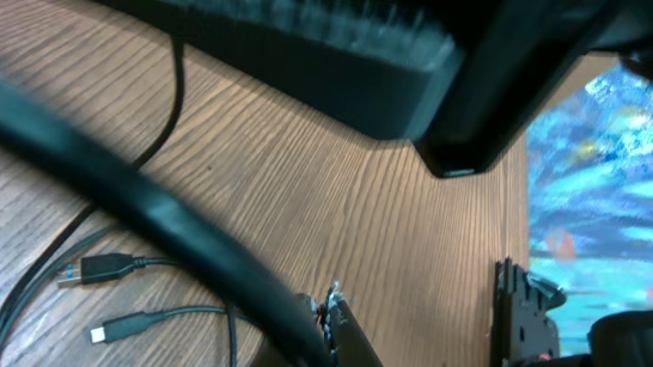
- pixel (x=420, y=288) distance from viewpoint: 38.3 centimetres
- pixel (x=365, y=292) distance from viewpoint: 34.6 centimetres
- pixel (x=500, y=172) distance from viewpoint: 58.6 centimetres
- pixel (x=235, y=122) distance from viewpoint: 36.3 centimetres
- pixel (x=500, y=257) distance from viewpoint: 47.9 centimetres
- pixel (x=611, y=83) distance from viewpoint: 67.8 centimetres
